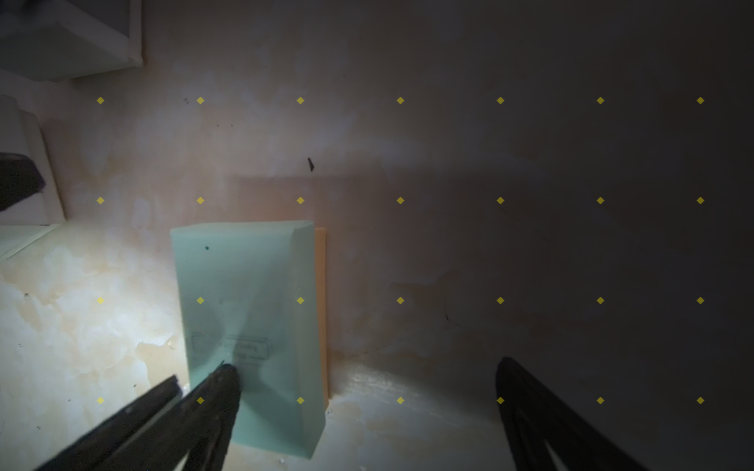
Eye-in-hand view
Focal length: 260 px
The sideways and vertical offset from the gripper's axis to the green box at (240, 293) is 1.7 in to the left and 1.1 in up.
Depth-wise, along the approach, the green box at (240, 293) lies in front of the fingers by 0.3 in.
